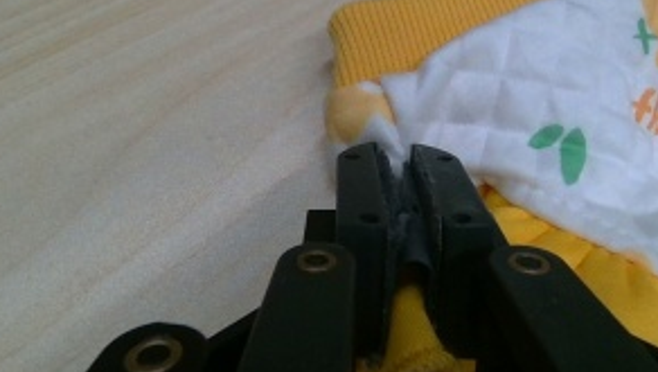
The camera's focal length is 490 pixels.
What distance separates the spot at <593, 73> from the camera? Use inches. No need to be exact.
Roughly 4in.

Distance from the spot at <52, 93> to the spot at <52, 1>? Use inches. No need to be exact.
Close to 1in.

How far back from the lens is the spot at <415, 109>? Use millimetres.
96mm.

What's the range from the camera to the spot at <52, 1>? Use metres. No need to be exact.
0.13m from the camera.

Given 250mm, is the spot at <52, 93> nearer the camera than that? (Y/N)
Y

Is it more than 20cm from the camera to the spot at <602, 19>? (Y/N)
N

